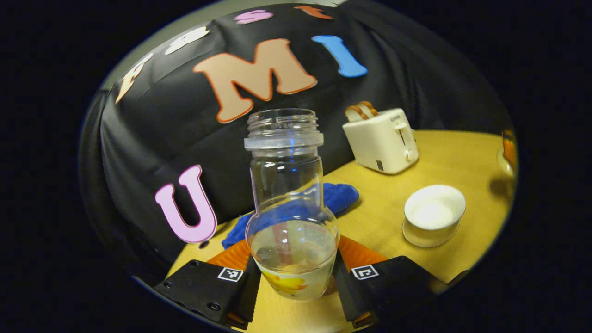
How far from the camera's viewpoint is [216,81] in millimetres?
381

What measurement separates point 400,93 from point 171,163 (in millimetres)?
1190

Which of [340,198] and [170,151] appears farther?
[170,151]

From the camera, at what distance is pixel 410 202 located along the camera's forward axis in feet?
0.58

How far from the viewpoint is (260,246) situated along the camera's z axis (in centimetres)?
7.8

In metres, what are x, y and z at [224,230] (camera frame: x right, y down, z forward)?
(-0.275, 0.266, 0.471)

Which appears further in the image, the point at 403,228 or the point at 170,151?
the point at 170,151

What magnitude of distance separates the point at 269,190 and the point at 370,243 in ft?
0.71

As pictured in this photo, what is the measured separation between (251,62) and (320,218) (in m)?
0.61

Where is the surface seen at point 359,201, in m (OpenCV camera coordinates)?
(0.150, 0.089, 0.329)

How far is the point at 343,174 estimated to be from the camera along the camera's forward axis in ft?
1.77

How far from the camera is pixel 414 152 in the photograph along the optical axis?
1.063ft

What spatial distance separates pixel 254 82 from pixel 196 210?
62.5 centimetres

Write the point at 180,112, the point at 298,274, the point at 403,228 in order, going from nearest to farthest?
the point at 298,274 → the point at 403,228 → the point at 180,112

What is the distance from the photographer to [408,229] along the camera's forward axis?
159 mm

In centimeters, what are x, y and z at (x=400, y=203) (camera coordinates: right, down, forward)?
(21.2, 8.1, 24.2)

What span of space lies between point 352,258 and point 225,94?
56.3cm

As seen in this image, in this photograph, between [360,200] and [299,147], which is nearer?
[299,147]

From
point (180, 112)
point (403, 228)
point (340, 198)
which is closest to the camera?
point (403, 228)

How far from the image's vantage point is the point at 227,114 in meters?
0.43

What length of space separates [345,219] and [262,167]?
0.27 m

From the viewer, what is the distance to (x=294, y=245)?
2.95 inches

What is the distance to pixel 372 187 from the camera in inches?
14.11
